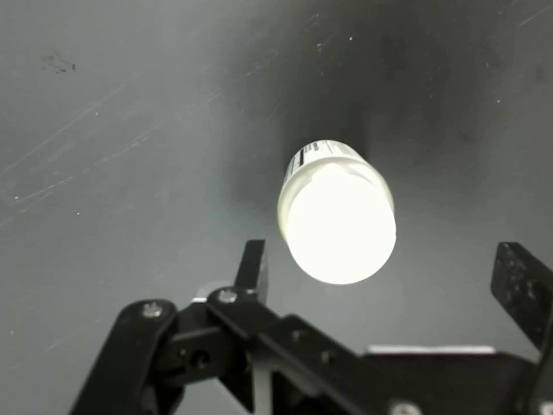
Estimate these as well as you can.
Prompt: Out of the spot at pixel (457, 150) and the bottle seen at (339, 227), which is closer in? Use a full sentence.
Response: Of the spot at pixel (457, 150) and the bottle seen at (339, 227), the camera is closer to the bottle seen at (339, 227).

